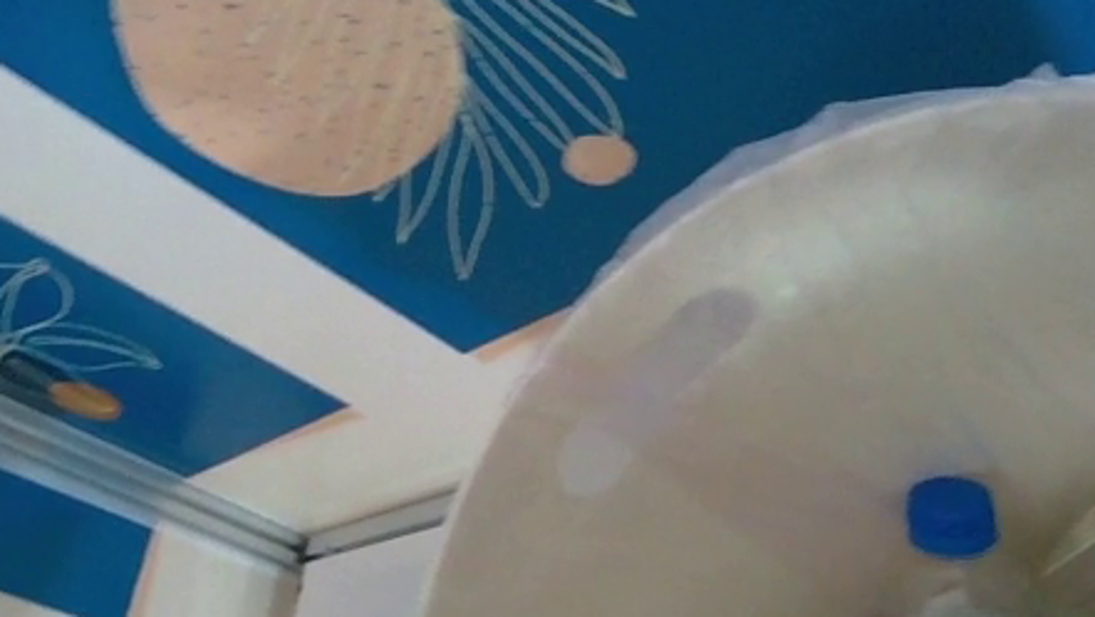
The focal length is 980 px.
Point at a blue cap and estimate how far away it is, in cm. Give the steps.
Pixel: (952, 526)
Edges: (952, 479), (952, 558)
Size in pixels = 558 - 479 = 79 px
Actual size ~ 3.0 cm
Depth = focal length * actual size / size in pixels = 980 * 3.0 / 79 = 37.2 cm
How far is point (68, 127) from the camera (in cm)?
51.9
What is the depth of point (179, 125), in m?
0.505
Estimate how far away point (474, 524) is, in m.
0.309
